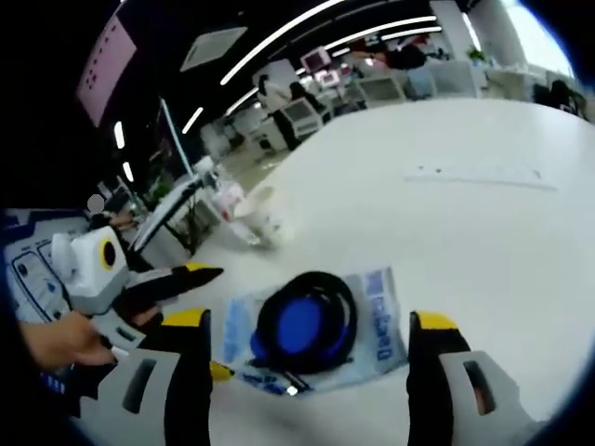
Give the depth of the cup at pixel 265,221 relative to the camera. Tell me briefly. 11.0 inches or so.
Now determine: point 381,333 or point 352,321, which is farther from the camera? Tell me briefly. Probably point 352,321.
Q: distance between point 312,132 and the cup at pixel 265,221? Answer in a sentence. It comes to 100.8 inches.
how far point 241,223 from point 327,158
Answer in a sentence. The distance is about 12.0 inches.
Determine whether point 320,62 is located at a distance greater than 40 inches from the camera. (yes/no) yes
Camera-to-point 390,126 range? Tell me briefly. 19.3 inches.
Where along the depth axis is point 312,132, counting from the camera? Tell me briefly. Looks like 98.0 inches.
